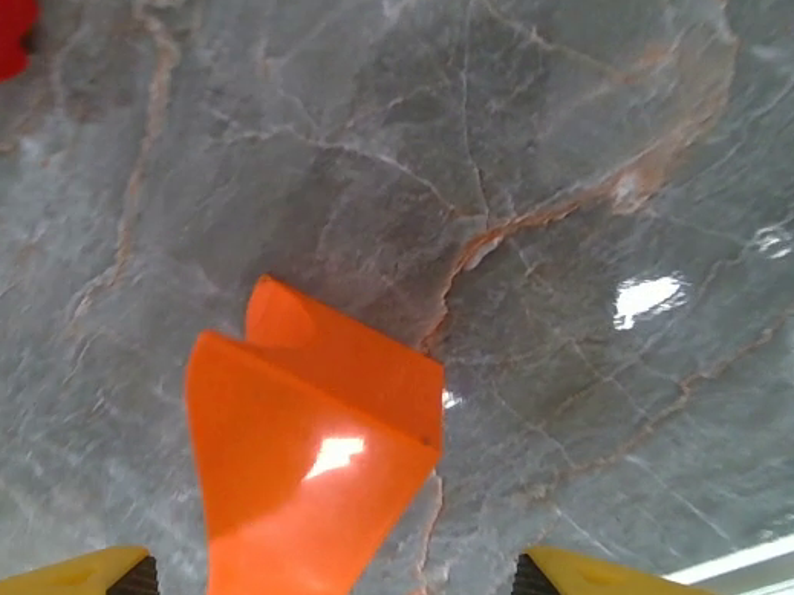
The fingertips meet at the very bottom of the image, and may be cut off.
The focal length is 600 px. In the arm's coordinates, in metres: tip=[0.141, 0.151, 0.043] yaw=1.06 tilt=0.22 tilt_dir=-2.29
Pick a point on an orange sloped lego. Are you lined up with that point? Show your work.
Orange sloped lego: at (311, 507)
Where the gripper would land: (335, 569)
Error right in the picture ≈ -0.004 m
Error up in the picture ≈ 0.011 m
Picture right, in the arm's axes = (cos(yaw), sin(yaw)) = (cos(1.06), sin(1.06)) = (0.489, 0.872)
Picture up, in the arm's axes = (-sin(yaw), cos(yaw)) = (-0.872, 0.489)
Move = error right × picture right + error up × picture up = -0.004 × (0.489, 0.872) + 0.011 × (-0.872, 0.489) = (-0.012, 0.002) m
Goal = tip + move = (0.141, 0.151) + (-0.012, 0.002) = (0.129, 0.153) m
Distance to move = √((-0.012)² + 0.002²) = 0.012 m
Lined up (within 0.02 m)? 0.012 < 0.02, so yes
